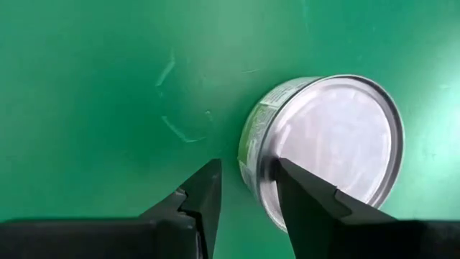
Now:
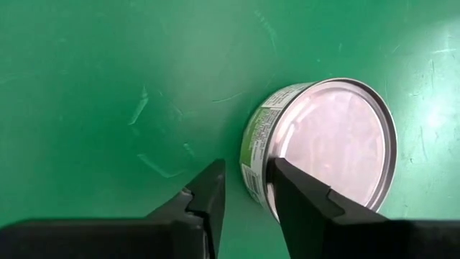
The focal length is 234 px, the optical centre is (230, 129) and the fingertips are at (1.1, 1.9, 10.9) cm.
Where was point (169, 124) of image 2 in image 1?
[193, 90]
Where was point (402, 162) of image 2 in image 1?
[422, 158]
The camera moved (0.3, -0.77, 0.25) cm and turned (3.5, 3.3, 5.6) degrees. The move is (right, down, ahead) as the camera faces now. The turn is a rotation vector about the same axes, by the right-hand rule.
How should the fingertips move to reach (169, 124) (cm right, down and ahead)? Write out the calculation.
Same point in image 1: (193, 90)
Lens distortion: small
Without the rotation = (193, 90) rotated by (-3.5, -3.3, -5.6) degrees = (176, 109)
Parallax in y = 109 - 124 = -15 px
Pixels from centre = 109 - 129 = -20 px
Depth = (focal length * move down - pixels from centre * move ahead) / parallax = (234 * (-0.77) - (-20) * 0.25) / (-15) = (-180.18 - (-5)) / (-15) = -175.18 / (-15) = 11.7 cm
Right of the camera = (x - centre x) * depth / focal length = (169 - 230) * 11.7 / 234 = -3.0 cm
Down from the camera = (y - centre y) * depth / focal length = (124 - 129) * 11.7 / 234 = -0.2 cm
From the fingertips = (right, down, depth) - fingertips = (-3.0, -0.2, 11.7) - (1.1, 1.9, 10.9) = (-4.1, -2.1, 0.8) cm
Between the fingers? maybe
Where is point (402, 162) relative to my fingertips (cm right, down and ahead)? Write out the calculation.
Same point in image 1: (422, 158)
Lens distortion: small, but the parallax is too slight for a reliable depth
Estimated depth ~ 16.8 cm
Right of the camera ~ 12.5 cm
Down from the camera ~ 2.4 cm
From the fingertips = (right, down, depth) - fingertips = (12.5, 2.4, 16.8) - (1.1, 1.9, 10.9) = (11.4, 0.5, 5.9) cm
Between the fingers? no
